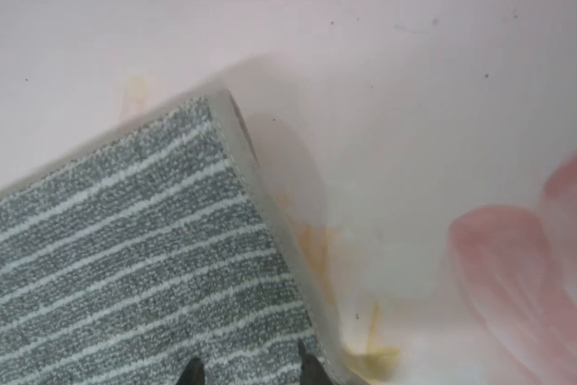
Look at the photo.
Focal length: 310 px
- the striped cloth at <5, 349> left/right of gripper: Left
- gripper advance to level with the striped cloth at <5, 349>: 1.6 inches
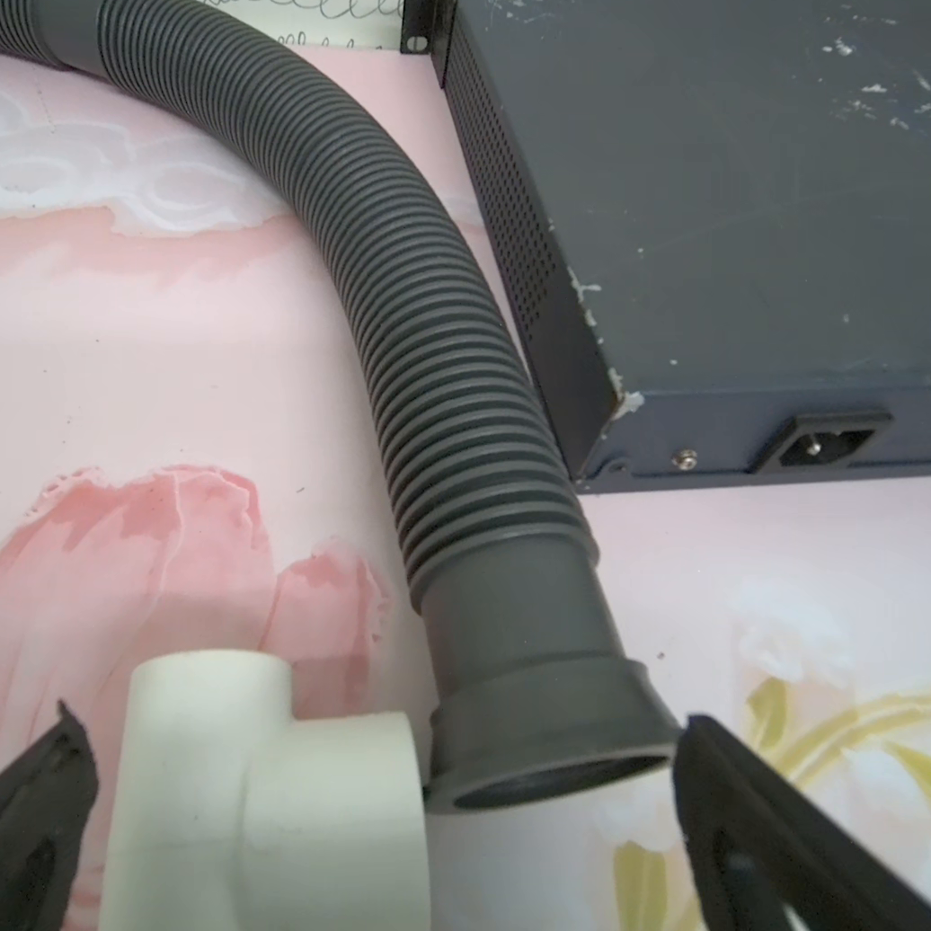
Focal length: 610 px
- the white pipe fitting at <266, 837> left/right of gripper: Left
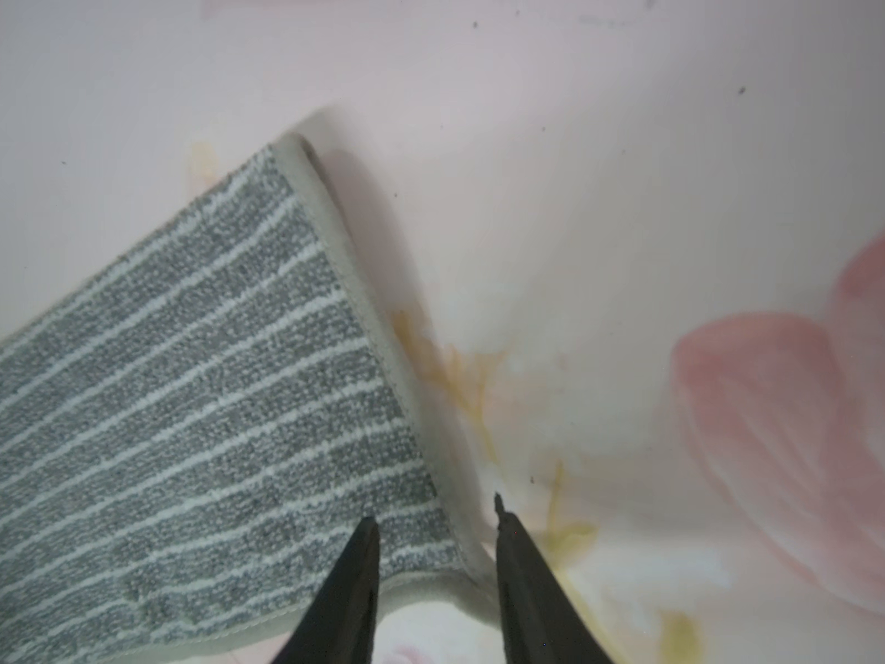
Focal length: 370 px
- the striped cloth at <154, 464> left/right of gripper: Left
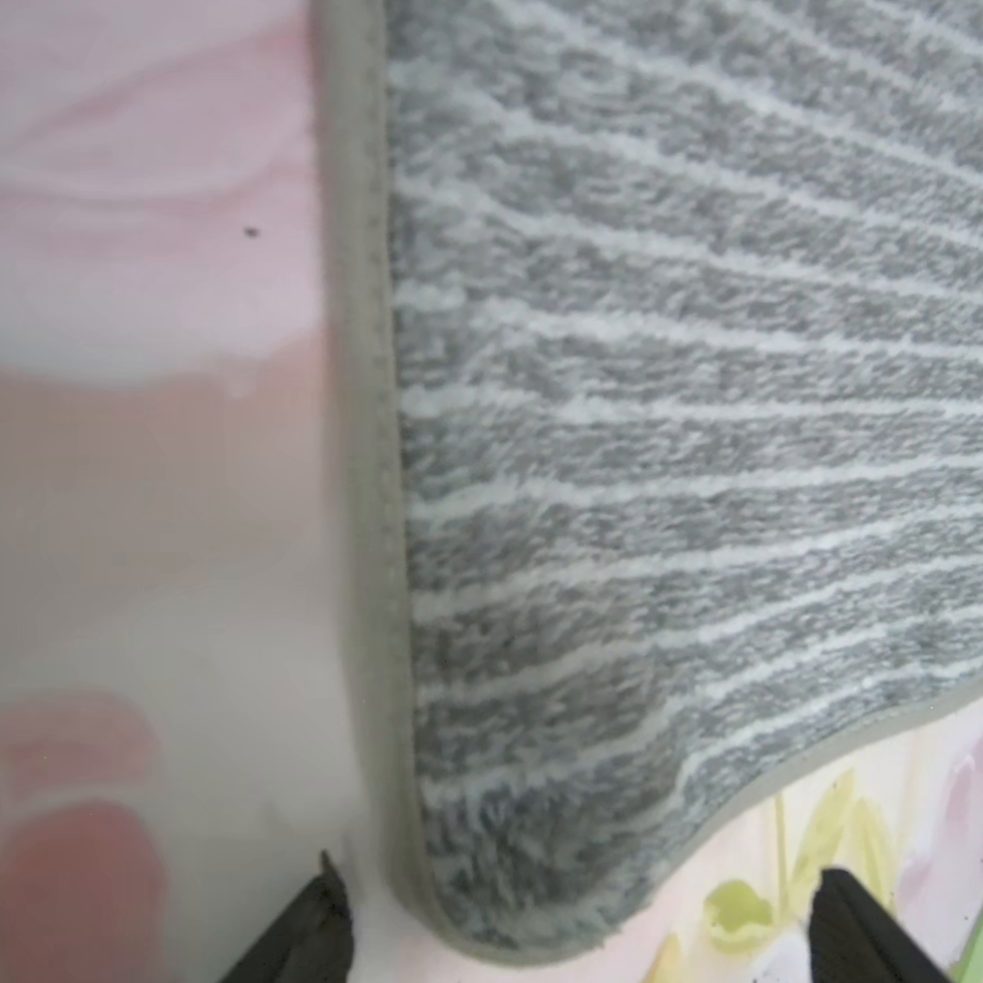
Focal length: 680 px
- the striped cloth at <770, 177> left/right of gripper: Right
